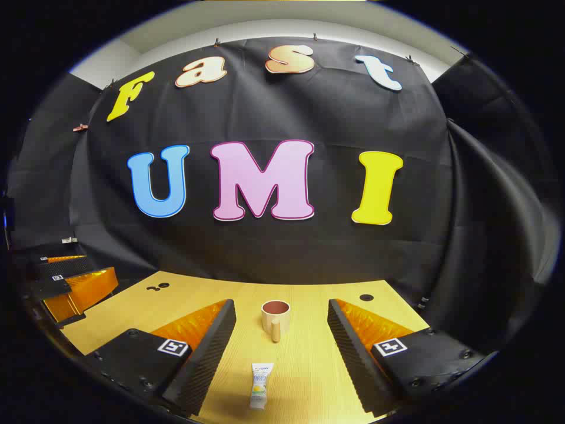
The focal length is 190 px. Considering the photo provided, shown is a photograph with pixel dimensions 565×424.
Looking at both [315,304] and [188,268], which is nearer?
[315,304]

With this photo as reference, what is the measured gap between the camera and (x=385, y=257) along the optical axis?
0.680 m

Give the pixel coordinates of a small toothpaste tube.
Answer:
(261, 385)

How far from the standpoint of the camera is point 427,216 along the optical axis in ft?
2.024

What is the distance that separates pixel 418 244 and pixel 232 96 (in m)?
1.002

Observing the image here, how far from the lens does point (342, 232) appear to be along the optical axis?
2.206 ft

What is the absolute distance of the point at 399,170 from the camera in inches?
23.49

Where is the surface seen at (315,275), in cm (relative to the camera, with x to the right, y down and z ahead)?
(13.7, 29.3, 72.6)

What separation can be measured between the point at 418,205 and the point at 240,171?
69.7 centimetres

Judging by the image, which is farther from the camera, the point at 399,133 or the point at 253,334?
the point at 399,133

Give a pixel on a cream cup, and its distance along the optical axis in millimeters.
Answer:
[275, 318], 404 millimeters

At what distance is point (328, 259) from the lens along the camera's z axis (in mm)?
703

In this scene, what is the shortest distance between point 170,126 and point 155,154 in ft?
0.470

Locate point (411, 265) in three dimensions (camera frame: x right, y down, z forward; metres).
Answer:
(0.580, 0.269, 0.672)

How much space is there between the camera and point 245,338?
15.81 inches

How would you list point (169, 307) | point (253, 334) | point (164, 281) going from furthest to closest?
point (164, 281) > point (169, 307) > point (253, 334)

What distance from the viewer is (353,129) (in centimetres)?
58.1

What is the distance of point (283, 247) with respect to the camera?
69.5 cm

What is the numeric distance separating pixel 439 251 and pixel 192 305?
42.77 inches
